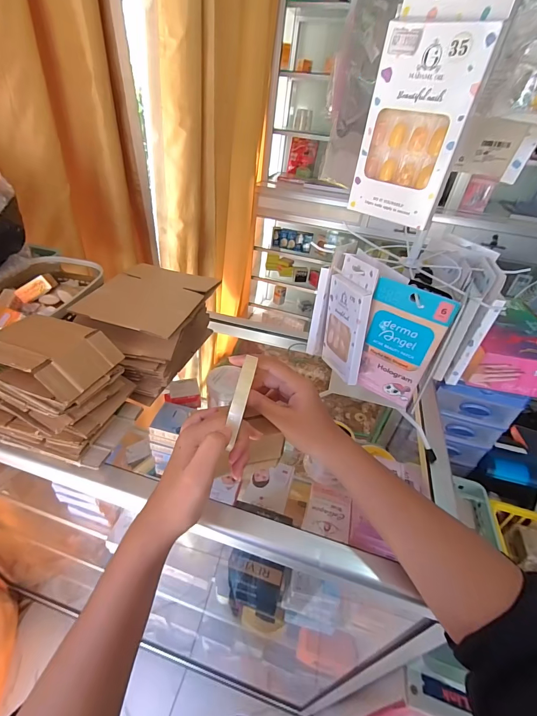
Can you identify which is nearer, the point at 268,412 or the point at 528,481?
the point at 268,412

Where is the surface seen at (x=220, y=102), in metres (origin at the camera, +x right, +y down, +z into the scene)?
(-0.171, -0.891, 1.118)

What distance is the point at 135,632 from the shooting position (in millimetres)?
280

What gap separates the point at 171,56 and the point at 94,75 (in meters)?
0.361

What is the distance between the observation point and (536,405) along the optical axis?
1.638 metres

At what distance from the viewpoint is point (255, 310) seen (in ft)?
7.400

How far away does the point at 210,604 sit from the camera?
0.719 meters

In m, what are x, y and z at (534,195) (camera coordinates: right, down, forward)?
(1.340, -0.833, 1.762)

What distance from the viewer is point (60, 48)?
0.586m

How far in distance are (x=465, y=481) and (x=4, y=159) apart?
107.6cm

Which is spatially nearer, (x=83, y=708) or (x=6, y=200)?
(x=83, y=708)

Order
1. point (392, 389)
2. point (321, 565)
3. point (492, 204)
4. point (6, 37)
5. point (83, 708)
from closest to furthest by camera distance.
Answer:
1. point (83, 708)
2. point (321, 565)
3. point (392, 389)
4. point (6, 37)
5. point (492, 204)

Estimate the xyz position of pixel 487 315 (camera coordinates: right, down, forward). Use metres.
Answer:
(0.237, -0.048, 0.382)

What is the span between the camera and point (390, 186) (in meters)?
0.267

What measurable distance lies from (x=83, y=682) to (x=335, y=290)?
0.417 meters

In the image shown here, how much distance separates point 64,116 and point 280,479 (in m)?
0.864

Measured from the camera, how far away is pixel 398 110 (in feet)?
0.798

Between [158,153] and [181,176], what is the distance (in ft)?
0.316

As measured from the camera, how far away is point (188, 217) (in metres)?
1.129

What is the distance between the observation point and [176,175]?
3.448 feet

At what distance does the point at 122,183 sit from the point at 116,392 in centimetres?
59.7

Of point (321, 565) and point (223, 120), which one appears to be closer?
point (321, 565)

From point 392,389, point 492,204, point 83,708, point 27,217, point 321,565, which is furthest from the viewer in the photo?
point 492,204
